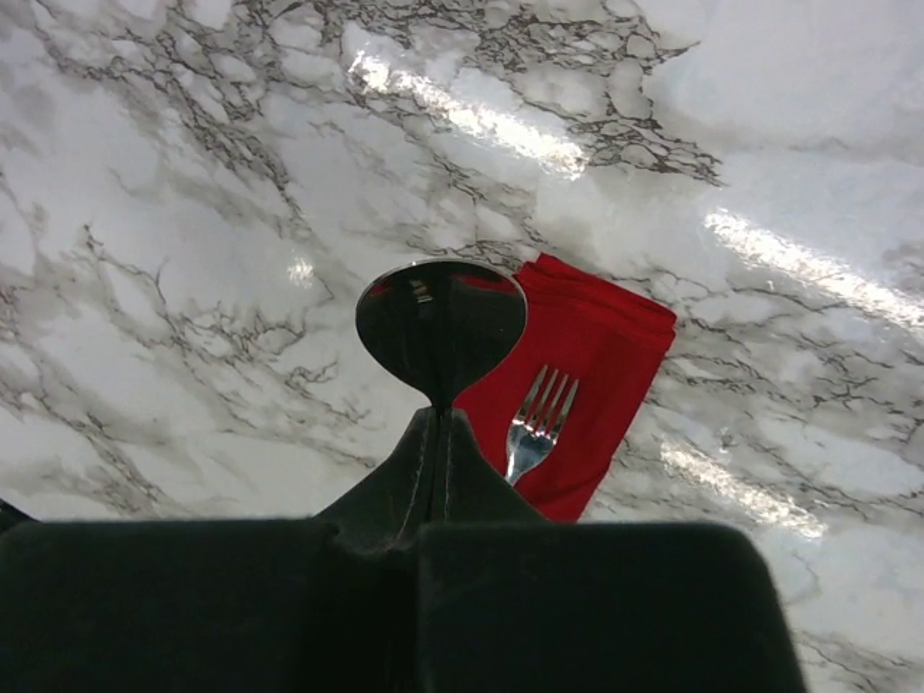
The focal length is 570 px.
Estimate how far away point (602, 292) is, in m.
0.25
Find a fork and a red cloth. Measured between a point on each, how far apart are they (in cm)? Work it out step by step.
Fork: at (537, 425), depth ≈ 27.3 cm
Red cloth: at (595, 331), depth ≈ 25.4 cm
Offset in the image plane ≈ 5.0 cm
Depth offset = 27.3 - 25.4 = 1.9 cm
Total distance = √(offset in the image plane² + depth offset²) = √(5.0² + 1.9²) = 5.3 cm
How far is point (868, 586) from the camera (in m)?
0.27
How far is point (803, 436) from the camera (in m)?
0.26
